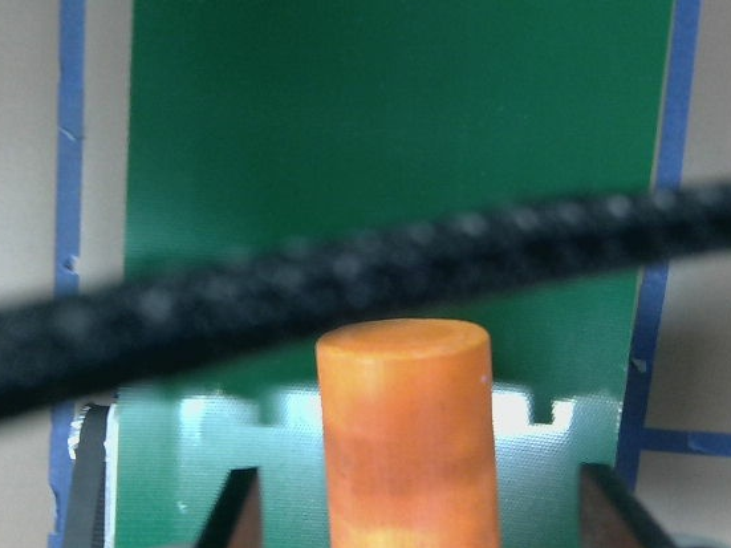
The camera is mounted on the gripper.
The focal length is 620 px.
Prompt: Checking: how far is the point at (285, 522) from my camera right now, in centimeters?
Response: ~18.4 centimeters

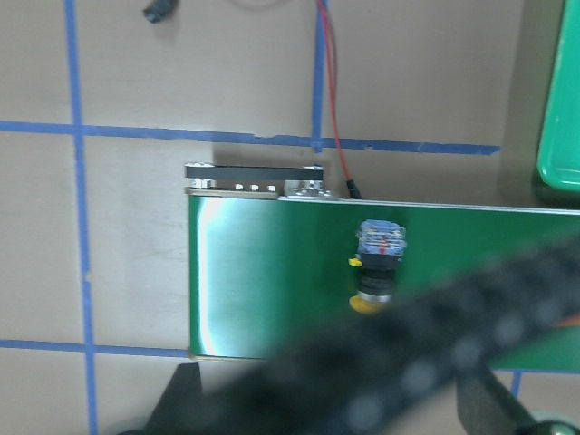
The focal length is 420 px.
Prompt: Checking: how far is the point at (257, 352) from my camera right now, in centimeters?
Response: ~38.7 centimeters

